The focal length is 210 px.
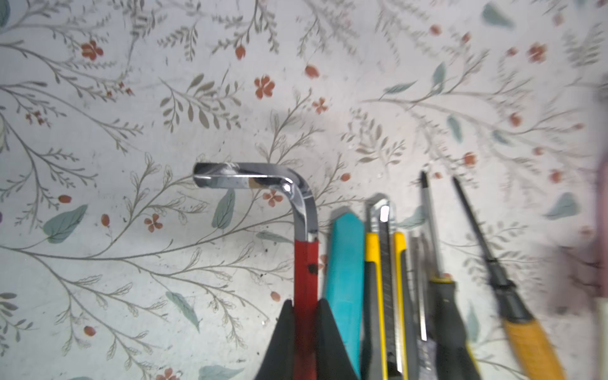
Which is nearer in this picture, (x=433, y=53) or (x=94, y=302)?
(x=94, y=302)

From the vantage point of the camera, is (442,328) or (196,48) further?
(196,48)

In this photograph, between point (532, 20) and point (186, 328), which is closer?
point (186, 328)

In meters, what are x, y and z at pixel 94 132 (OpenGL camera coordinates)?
(-0.153, 0.039, -0.155)

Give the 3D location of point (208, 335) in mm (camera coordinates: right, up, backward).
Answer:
(-69, -97, -153)

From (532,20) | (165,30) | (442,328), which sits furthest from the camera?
(532,20)

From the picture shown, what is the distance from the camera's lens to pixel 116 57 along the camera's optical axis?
159 mm

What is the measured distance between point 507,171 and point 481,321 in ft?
0.378

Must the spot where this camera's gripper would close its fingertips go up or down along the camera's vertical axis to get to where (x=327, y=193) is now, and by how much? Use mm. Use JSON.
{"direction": "up", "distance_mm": 49}

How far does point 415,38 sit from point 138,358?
0.310 meters

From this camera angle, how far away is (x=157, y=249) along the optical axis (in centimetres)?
15.4

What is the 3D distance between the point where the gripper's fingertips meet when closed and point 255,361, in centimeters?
9.5

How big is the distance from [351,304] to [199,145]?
0.504 ft

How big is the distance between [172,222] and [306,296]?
12.1cm

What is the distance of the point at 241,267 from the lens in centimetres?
15.7

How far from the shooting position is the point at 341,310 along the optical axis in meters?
0.147

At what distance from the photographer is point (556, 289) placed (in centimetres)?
17.4

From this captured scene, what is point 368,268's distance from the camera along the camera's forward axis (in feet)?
0.499

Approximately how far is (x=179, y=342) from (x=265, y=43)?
21.7 centimetres

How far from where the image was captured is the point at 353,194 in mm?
166

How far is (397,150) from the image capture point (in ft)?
0.560

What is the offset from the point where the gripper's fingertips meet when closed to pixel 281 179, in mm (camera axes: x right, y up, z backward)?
(-9, 55, 2)

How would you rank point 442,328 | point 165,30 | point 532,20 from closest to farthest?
point 442,328, point 165,30, point 532,20

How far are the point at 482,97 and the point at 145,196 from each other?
0.907ft

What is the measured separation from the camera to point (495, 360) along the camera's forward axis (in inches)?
6.59

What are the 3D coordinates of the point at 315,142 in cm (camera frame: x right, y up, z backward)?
(0.9, 3.5, -16.6)

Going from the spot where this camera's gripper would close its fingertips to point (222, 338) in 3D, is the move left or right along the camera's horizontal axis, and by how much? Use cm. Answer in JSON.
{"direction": "left", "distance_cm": 5.8}
